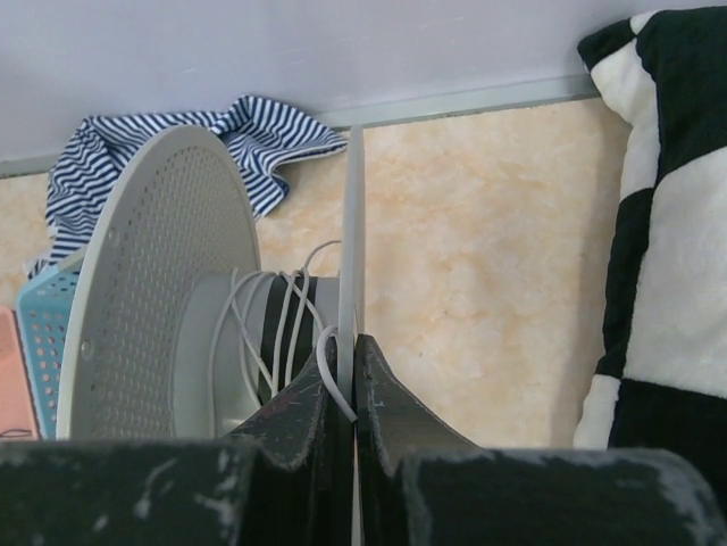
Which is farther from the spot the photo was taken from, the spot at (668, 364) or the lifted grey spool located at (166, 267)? My answer is the spot at (668, 364).
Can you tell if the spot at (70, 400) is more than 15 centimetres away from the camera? No
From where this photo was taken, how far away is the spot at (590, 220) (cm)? Estimated at 45.1 centimetres.
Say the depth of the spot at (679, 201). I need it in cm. The spot at (679, 201) sits about 32.3 centimetres away.
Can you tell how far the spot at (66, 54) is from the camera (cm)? Looks like 48.6 centimetres.
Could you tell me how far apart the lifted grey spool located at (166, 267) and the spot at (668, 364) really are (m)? It's about 0.292 metres.
